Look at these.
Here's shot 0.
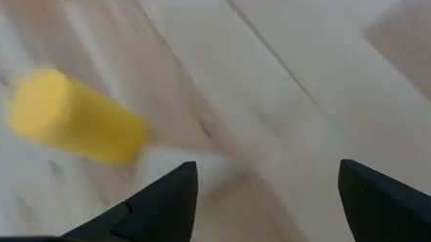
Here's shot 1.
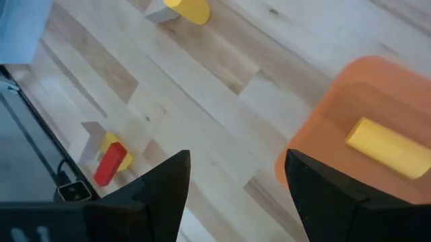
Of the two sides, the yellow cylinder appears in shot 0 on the left.
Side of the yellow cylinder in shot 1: right.
